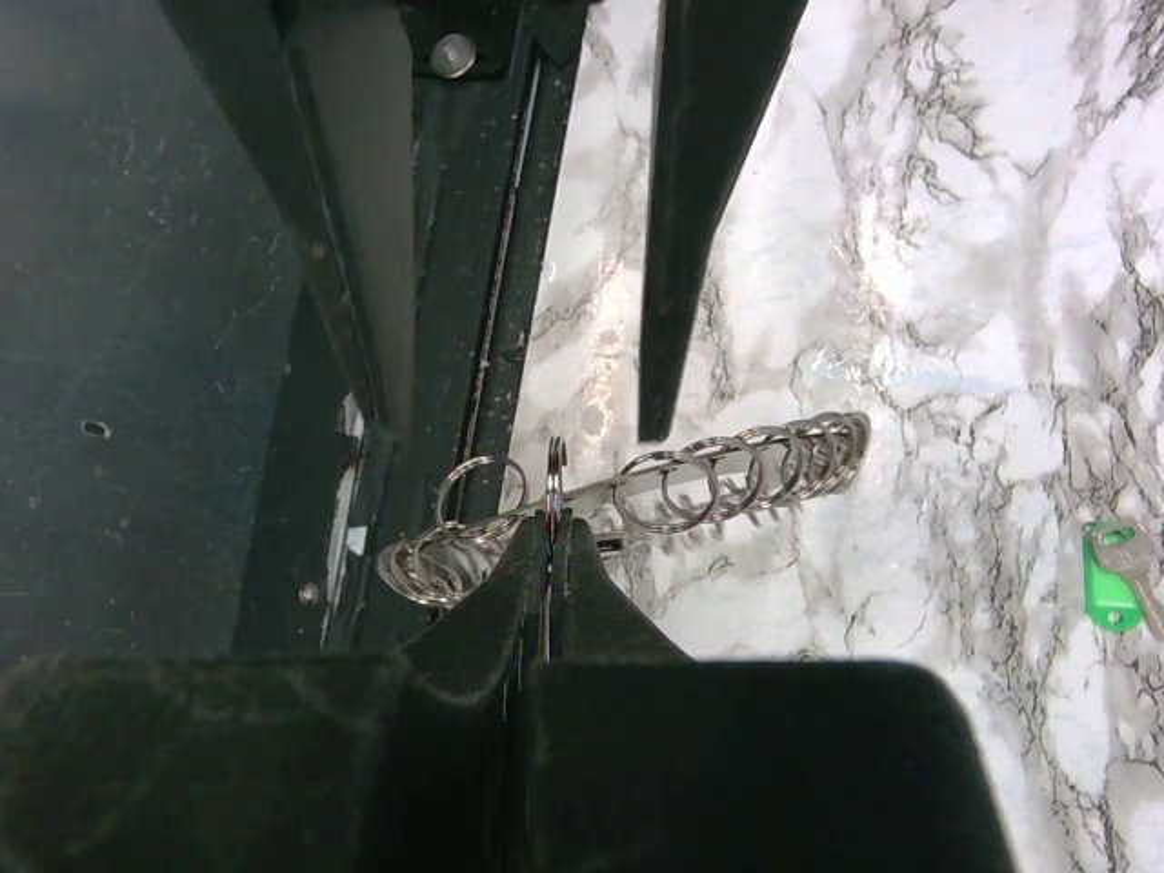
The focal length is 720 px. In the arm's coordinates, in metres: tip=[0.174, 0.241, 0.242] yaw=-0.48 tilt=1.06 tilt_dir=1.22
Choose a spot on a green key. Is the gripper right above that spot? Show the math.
Green key: at (1113, 604)
Where the gripper would land: (671, 551)
Gap right in the image: about 0.201 m
Gap up in the image: about -0.027 m
Image right, in the arm's axes = (cos(yaw), sin(yaw)) = (cos(-0.48), sin(-0.48)) = (0.887, -0.462)
Image up, in the arm's axes = (-sin(yaw), cos(yaw)) = (0.462, 0.887)
Move = gap right * image right + gap up * image up = 0.201 * (0.887, -0.462) + (-0.027) * (0.462, 0.887) = (0.166, -0.117) m
Target = tip + move = (0.174, 0.241) + (0.166, -0.117) = (0.340, 0.124) m
Distance to move = sqrt(0.166^2 + (-0.117)^2) = 0.203 m
Lined up (within 0.02 m)? 0.203 >= 0.02, so no
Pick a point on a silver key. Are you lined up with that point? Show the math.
Silver key: at (1121, 544)
Where the gripper would land: (671, 551)
Gap right in the image: about 0.206 m
Gap up in the image: about 0.000 m
Image right, in the arm's axes = (cos(yaw), sin(yaw)) = (cos(-0.48), sin(-0.48)) = (0.887, -0.462)
Image up, in the arm's axes = (-sin(yaw), cos(yaw)) = (0.462, 0.887)
Move = gap right * image right + gap up * image up = 0.206 * (0.887, -0.462) + 0.000 * (0.462, 0.887) = (0.183, -0.095) m
Target = tip + move = (0.174, 0.241) + (0.183, -0.095) = (0.357, 0.146) m
Distance to move = sqrt(0.183^2 + (-0.095)^2) = 0.206 m
Lined up (within 0.02 m)? 0.206 >= 0.02, so no
